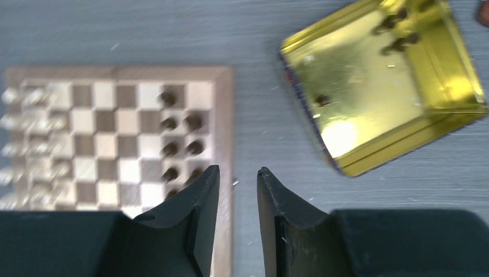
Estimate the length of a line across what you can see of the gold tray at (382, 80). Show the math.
True size ~ 17.5 cm
Edge pixels: (304, 112), (462, 40)
Apparent size = sqrt((462 - 304)**2 + (112 - 40)**2) = 174 px
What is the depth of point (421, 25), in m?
0.291
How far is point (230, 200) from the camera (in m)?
0.313
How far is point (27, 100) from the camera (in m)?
0.309
